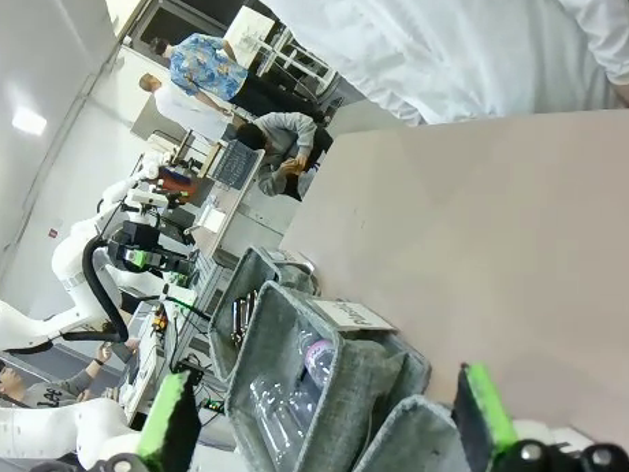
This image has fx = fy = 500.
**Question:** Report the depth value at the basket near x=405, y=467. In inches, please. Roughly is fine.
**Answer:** 15 inches

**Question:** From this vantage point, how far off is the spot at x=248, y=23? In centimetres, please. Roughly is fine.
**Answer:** 512 centimetres

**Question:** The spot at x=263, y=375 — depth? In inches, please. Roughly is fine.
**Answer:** 29 inches

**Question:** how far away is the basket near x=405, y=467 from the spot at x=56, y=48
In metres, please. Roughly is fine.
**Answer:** 4.50 metres

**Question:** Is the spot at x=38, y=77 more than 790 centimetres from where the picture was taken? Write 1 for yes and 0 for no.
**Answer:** 0

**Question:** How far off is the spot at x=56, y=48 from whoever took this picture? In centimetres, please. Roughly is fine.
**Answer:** 374 centimetres

